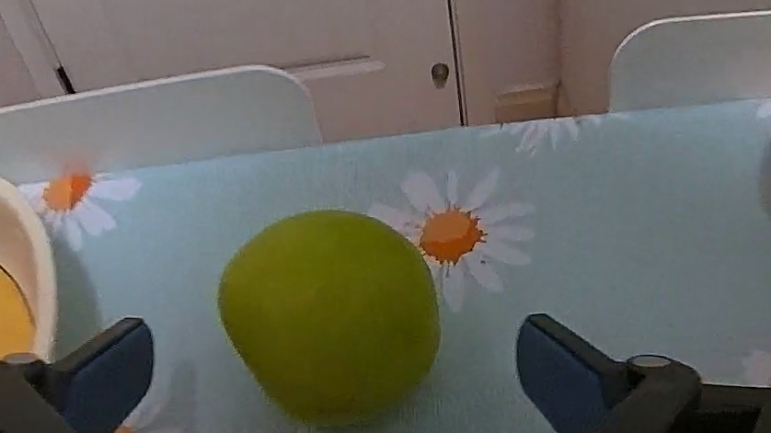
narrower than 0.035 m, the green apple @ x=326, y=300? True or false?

false

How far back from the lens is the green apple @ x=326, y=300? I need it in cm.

Maybe 14.2 cm.

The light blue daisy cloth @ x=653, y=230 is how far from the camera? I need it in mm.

Around 193 mm.

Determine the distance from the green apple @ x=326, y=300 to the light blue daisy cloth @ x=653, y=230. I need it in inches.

Just about 4.4 in.

